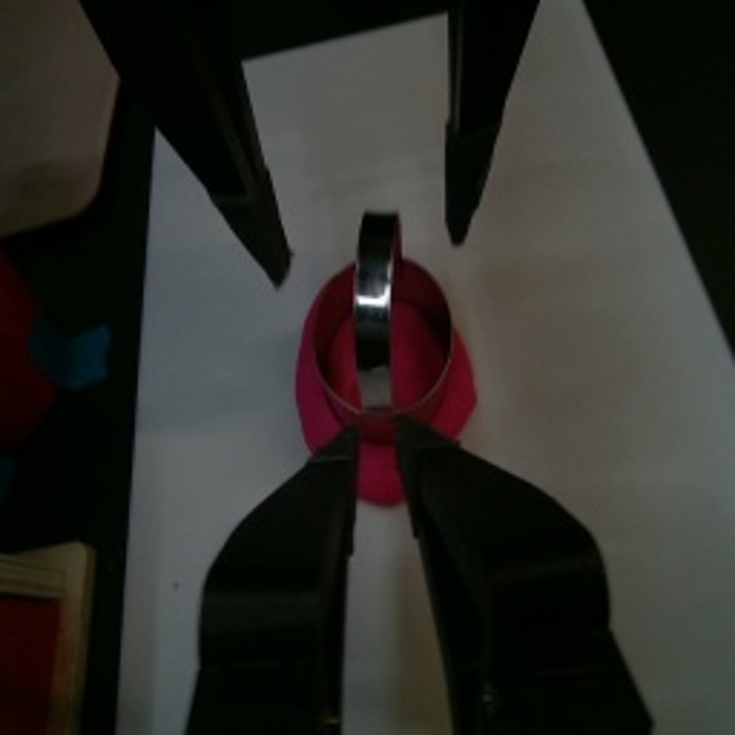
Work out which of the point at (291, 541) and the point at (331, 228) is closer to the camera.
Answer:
point at (291, 541)
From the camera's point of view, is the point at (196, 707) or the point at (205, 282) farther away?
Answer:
point at (205, 282)
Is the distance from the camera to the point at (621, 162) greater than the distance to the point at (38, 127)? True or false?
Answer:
False
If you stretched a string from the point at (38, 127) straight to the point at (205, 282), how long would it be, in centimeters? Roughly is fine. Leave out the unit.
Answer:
15
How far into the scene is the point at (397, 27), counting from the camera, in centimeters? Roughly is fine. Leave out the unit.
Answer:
27
